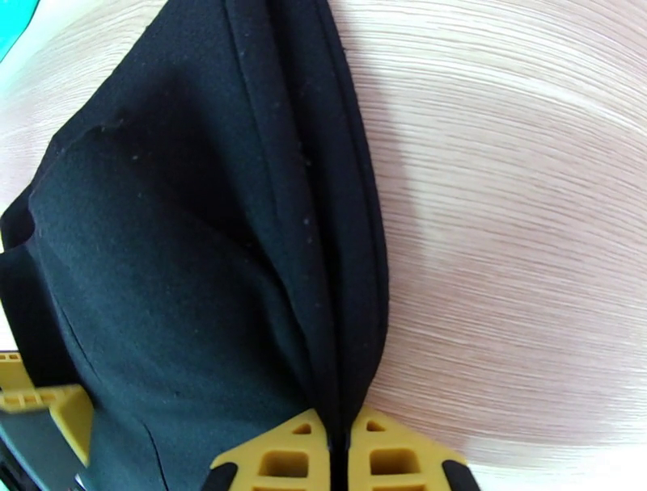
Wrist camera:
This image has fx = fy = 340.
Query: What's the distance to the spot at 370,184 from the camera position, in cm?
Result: approximately 7.4 cm
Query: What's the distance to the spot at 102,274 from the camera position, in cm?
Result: approximately 9.7 cm
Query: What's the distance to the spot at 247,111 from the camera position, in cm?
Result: approximately 7.8 cm
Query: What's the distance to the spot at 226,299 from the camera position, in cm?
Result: approximately 8.8 cm
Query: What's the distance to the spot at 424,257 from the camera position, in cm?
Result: approximately 7.6 cm
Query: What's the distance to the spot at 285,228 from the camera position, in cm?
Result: approximately 7.9 cm
